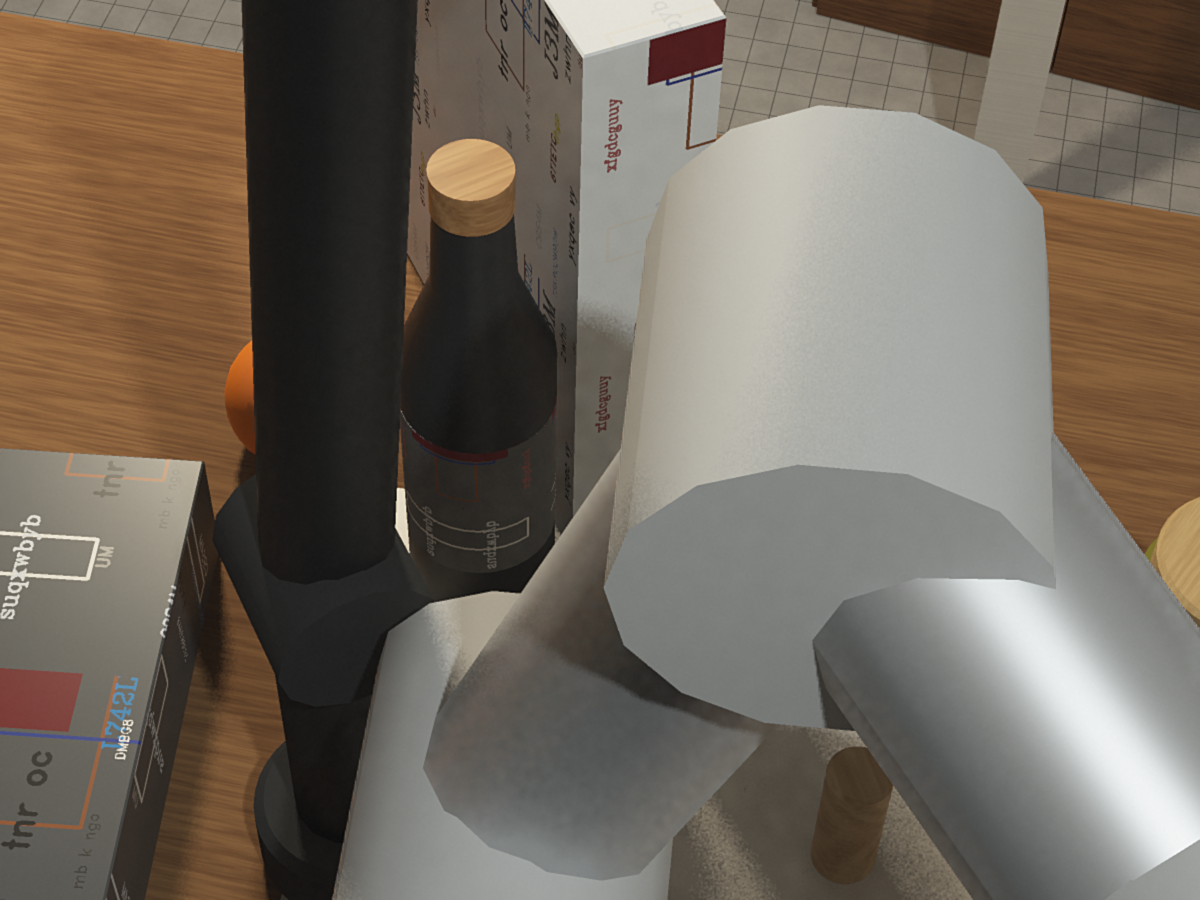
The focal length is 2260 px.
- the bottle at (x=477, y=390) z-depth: 81 centimeters
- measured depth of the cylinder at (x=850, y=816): 82 centimeters
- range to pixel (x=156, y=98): 112 centimeters
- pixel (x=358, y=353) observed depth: 62 centimeters
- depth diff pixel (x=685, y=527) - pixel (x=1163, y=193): -197 centimeters
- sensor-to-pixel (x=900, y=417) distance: 46 centimeters
